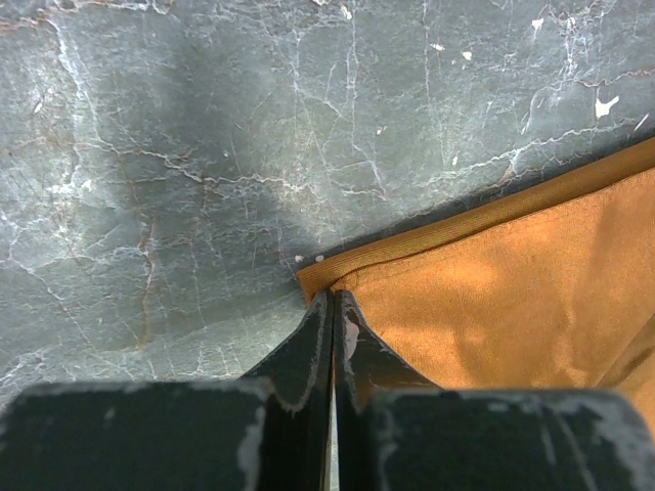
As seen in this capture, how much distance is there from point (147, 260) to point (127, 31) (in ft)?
0.195

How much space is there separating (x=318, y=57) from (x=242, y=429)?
0.108 meters

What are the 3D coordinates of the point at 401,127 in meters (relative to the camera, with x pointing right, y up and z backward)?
(0.023, 0.036, -0.136)

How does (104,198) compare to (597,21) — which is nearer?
(104,198)

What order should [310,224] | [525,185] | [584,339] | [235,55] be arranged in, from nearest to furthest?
[235,55]
[310,224]
[525,185]
[584,339]

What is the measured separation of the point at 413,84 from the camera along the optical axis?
0.131 m

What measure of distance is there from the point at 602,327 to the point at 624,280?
2.7 centimetres

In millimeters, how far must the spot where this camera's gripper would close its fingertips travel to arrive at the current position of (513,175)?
79

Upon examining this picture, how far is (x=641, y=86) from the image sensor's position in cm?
16.0

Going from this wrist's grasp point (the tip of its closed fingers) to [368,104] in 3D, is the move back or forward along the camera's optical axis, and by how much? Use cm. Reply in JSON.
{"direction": "back", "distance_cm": 2.0}

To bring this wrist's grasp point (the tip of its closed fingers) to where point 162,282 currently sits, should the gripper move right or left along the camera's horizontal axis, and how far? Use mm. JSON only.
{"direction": "left", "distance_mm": 51}

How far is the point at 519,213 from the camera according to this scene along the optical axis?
0.534 feet

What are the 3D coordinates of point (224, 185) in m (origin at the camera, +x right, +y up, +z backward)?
(-0.029, 0.017, -0.126)

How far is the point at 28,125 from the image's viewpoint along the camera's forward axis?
105 millimetres

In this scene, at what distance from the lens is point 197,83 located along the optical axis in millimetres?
112

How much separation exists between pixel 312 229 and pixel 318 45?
0.053 metres

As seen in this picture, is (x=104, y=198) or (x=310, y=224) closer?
(x=104, y=198)

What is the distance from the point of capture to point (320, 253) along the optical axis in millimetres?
145

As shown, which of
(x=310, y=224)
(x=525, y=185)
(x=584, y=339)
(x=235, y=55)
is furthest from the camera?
(x=584, y=339)

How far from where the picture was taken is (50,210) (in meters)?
0.114

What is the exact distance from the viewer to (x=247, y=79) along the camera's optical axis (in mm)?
116

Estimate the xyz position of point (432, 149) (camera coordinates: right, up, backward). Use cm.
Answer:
(3.4, 3.1, -14.2)

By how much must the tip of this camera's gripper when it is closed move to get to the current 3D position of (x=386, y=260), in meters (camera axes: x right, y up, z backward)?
(0.018, 0.014, -0.002)

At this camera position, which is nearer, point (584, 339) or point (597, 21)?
point (597, 21)

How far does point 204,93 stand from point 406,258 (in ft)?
0.273

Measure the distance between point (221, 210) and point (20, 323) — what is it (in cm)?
6.3

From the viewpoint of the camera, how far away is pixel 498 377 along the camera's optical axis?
0.204m
